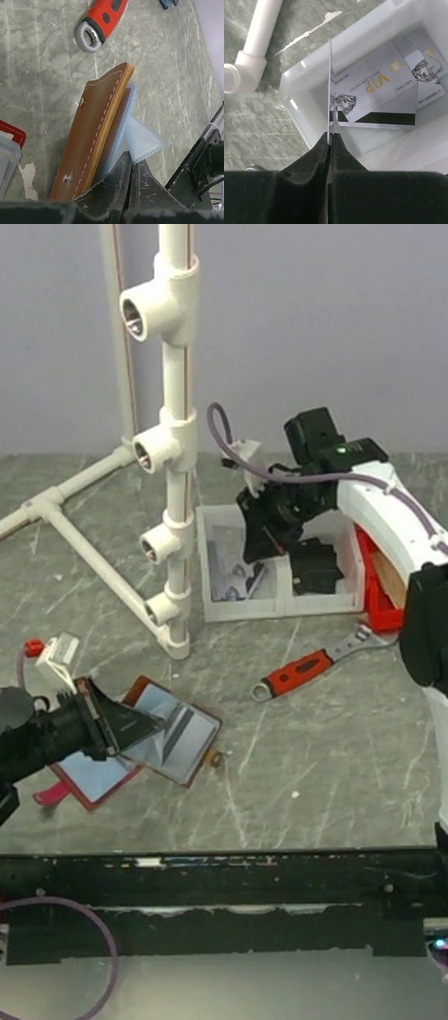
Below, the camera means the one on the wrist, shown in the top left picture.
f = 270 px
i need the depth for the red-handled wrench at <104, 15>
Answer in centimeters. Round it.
32 centimeters

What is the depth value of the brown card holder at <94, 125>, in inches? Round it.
6 inches

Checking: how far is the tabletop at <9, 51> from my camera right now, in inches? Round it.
9 inches

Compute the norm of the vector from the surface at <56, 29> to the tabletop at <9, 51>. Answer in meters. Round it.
0.06 meters

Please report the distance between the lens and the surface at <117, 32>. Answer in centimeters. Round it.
36 centimeters

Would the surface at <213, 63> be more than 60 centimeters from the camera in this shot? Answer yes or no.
yes

